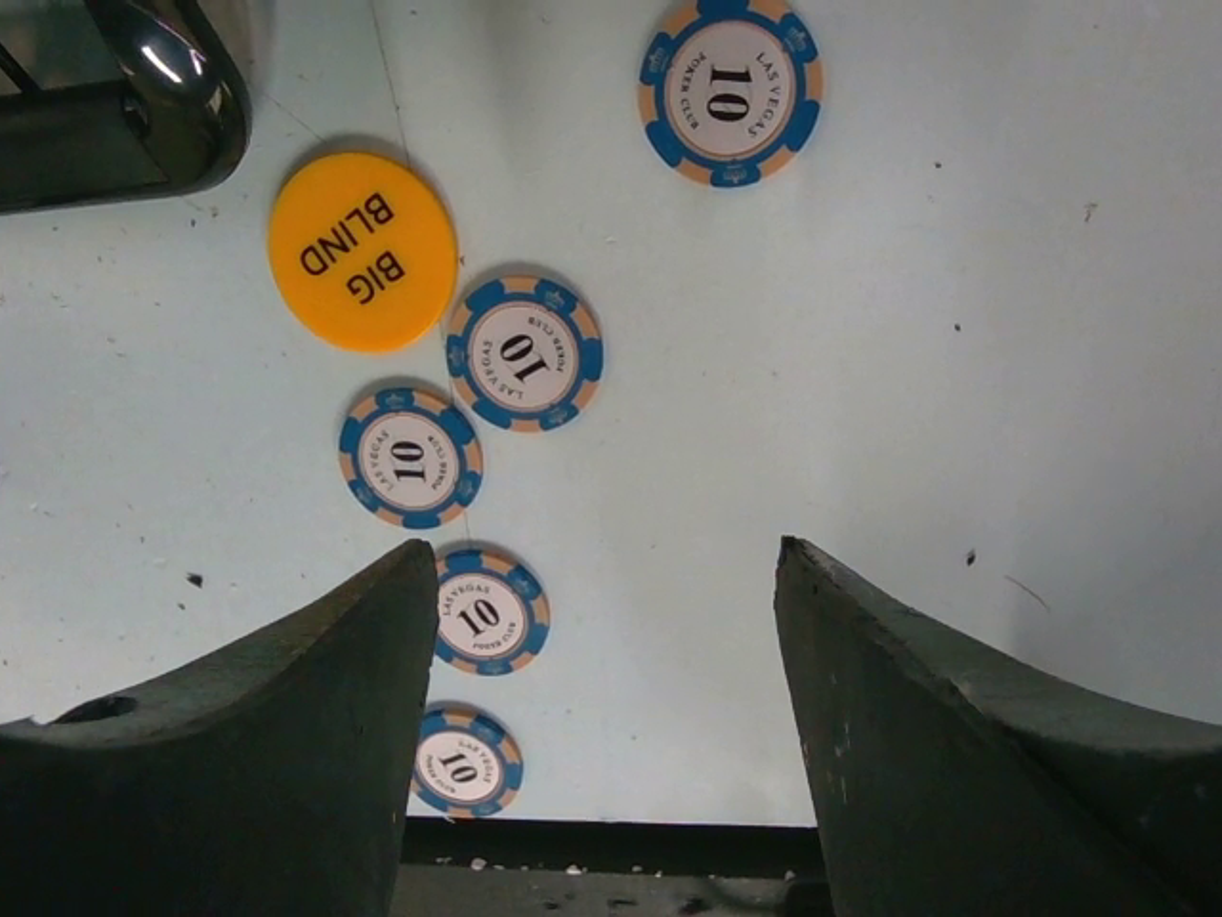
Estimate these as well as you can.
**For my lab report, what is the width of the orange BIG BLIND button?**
4.9 centimeters

